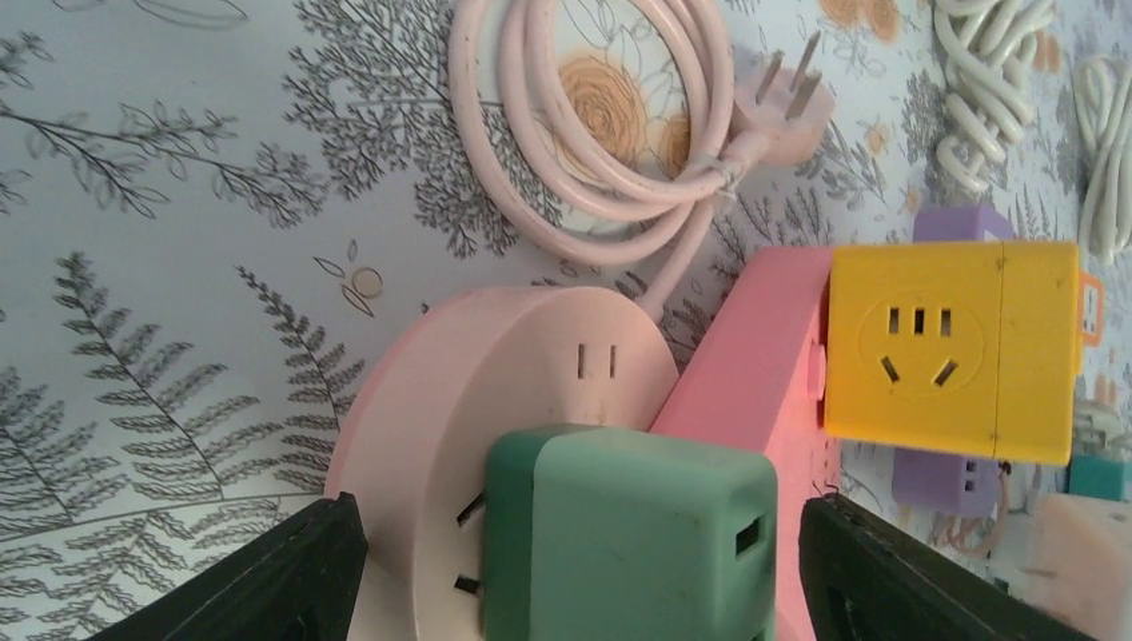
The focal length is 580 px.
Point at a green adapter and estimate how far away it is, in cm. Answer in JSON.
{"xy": [630, 526], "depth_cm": 8.6}
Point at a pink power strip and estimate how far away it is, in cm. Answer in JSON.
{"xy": [744, 401], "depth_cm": 14.6}
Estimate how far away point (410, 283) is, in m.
0.15
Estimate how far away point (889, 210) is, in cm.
29.8
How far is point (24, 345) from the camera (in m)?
0.11
